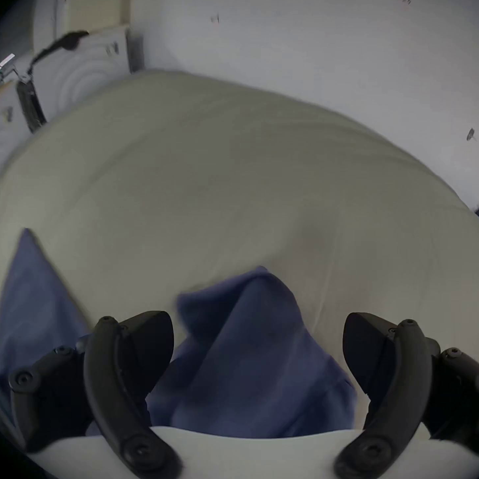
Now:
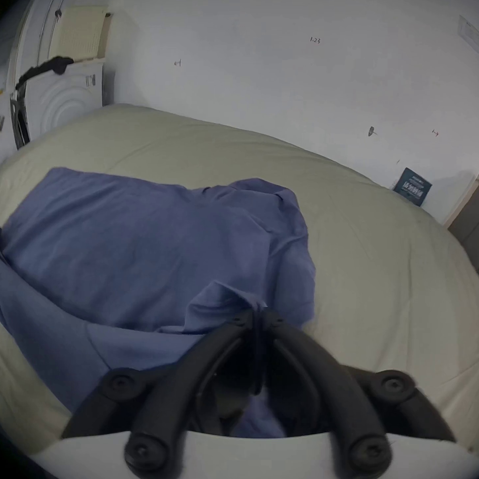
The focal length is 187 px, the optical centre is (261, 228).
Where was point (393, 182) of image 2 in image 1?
[478, 203]
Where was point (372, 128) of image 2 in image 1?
[472, 130]
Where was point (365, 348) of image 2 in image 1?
out of view
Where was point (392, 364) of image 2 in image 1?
out of view
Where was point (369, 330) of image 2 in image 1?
out of view
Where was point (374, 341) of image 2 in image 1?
out of view
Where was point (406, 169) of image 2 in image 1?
out of view
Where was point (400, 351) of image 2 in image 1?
out of view
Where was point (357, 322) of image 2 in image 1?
out of view
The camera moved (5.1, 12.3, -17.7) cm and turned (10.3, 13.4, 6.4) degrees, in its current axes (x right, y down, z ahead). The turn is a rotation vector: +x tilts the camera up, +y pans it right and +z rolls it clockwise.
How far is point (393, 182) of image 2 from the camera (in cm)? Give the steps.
In image 1: (478, 203)
Lens distortion: too large to triangulate
Depth by eye: about 70.5 cm
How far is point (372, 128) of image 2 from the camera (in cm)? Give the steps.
In image 1: (472, 130)
Lens distortion: too large to triangulate
Depth by eye: about 61.1 cm
